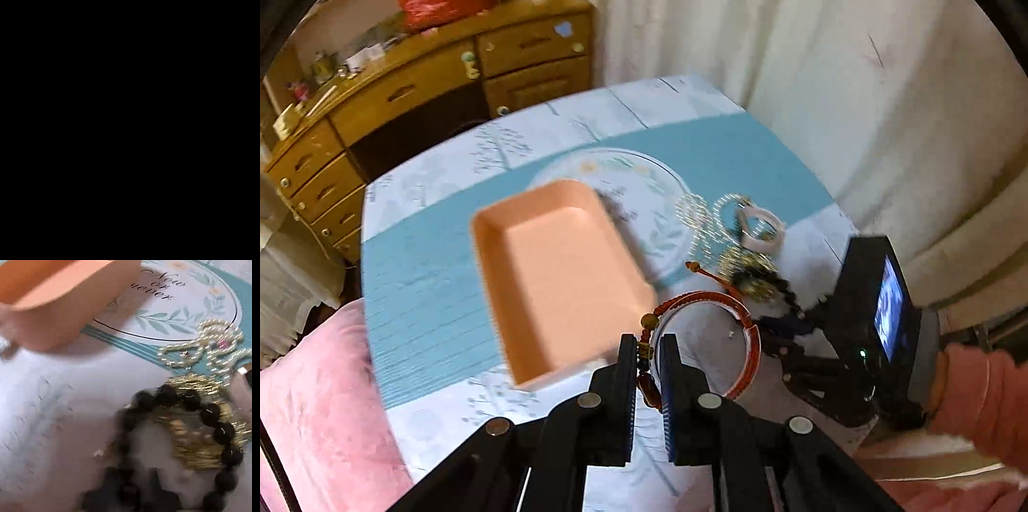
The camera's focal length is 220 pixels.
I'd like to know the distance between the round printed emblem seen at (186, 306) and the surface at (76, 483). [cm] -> 19.6 cm.
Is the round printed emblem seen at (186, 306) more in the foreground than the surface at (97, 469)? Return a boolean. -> False
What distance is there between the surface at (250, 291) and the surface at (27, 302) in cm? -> 29.3 cm.
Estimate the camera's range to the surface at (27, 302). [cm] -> 21.1 cm.
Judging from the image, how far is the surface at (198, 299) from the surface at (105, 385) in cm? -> 15.3 cm.
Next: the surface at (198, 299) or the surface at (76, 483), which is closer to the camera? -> The surface at (76, 483).
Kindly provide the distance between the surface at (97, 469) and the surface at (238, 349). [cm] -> 16.6 cm.
